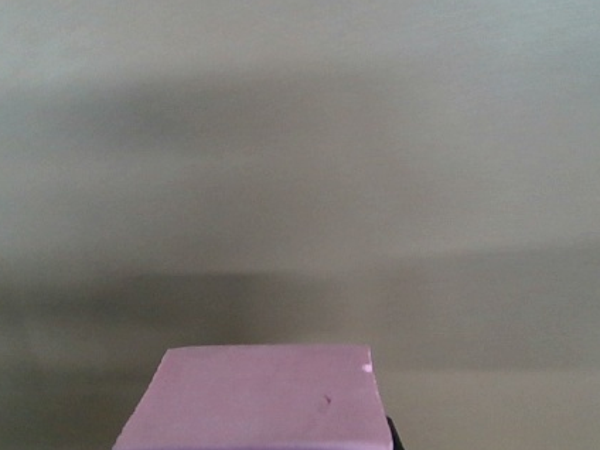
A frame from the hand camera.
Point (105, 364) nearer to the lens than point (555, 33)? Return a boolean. false
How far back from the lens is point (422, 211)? roughly 254 millimeters
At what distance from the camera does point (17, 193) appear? roughly 273 millimeters
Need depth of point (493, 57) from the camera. roughly 229 millimeters
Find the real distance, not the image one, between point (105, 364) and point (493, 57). roughly 248 millimeters
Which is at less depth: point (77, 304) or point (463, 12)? point (463, 12)
